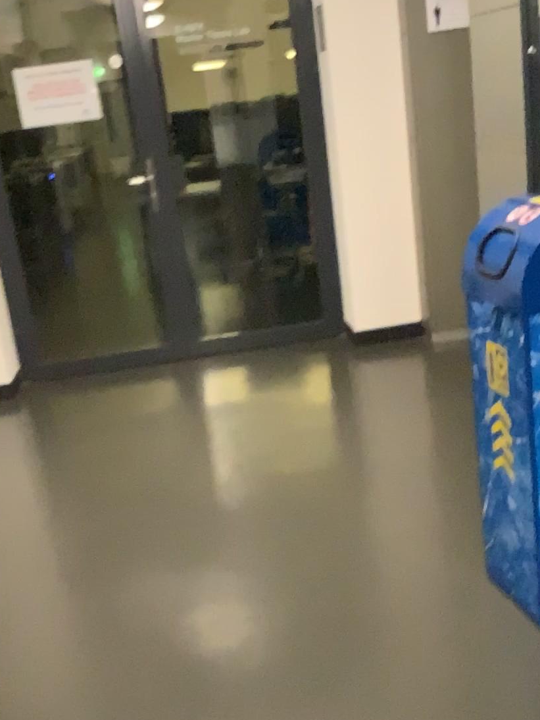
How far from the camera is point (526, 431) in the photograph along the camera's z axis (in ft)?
8.71

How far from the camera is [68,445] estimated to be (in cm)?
492

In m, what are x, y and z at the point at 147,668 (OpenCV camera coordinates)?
(-0.33, 0.83, 2.81)

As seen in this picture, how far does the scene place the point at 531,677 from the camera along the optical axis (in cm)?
258

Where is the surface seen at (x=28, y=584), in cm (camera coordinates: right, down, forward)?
(-80, 74, 345)

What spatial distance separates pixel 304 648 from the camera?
2832 mm

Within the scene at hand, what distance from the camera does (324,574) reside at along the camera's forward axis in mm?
3270

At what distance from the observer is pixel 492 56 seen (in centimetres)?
390

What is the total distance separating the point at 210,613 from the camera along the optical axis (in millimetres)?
3089

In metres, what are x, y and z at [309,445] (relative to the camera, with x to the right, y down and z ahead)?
(0.17, 0.37, 4.46)

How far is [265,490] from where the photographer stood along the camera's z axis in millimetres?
4041

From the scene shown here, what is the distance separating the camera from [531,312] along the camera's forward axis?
2545 millimetres
